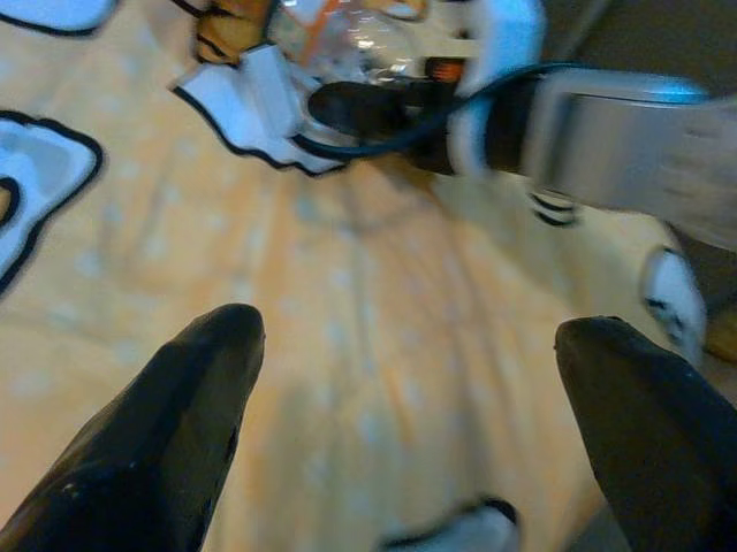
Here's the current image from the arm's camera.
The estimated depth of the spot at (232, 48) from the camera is 25.8 cm.
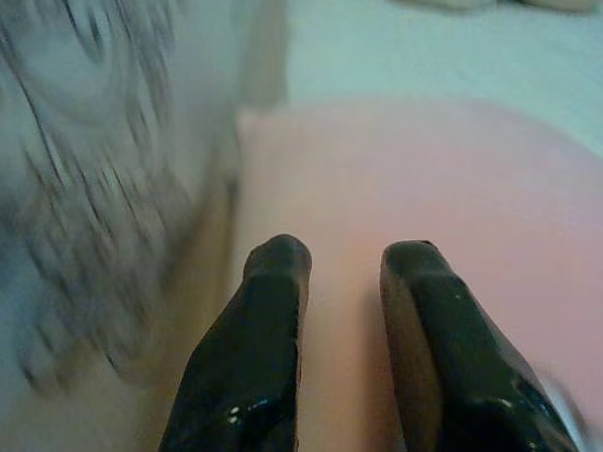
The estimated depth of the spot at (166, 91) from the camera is 17.5 cm.
